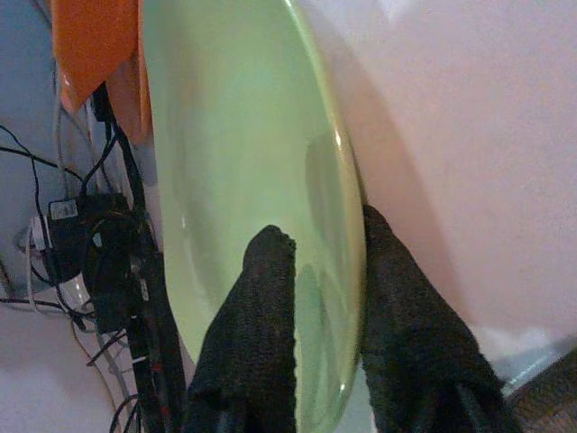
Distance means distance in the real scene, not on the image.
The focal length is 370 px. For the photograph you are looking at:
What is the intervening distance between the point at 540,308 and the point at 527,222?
1.9cm

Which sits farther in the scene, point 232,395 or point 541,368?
point 541,368

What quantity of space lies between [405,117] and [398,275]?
0.042 m

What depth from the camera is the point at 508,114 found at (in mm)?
73

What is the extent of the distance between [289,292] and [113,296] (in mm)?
365

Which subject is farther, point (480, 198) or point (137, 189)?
point (137, 189)

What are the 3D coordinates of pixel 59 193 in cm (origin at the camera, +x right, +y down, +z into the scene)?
(-33.8, -4.1, 52.6)

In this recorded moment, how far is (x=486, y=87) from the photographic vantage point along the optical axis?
75 mm

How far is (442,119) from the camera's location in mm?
83

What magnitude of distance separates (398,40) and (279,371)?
0.078 metres

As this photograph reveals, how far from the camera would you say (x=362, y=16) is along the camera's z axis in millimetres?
93

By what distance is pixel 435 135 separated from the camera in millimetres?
84

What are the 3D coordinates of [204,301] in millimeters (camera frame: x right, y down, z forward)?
(-54, 50, 229)

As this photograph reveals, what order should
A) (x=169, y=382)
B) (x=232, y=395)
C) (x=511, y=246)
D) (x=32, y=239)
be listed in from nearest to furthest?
(x=232, y=395) < (x=511, y=246) < (x=169, y=382) < (x=32, y=239)

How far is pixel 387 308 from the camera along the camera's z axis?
66 millimetres

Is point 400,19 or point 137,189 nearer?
point 400,19

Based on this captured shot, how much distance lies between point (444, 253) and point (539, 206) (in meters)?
0.023

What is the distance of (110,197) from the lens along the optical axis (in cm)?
50.8

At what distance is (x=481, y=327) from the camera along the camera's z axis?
0.087 m

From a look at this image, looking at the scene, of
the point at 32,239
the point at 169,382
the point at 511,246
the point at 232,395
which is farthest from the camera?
the point at 32,239

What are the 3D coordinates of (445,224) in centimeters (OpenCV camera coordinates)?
(3.7, 0.1, 8.7)

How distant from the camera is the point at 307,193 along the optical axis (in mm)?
113

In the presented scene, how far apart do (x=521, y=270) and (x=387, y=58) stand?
0.058 metres
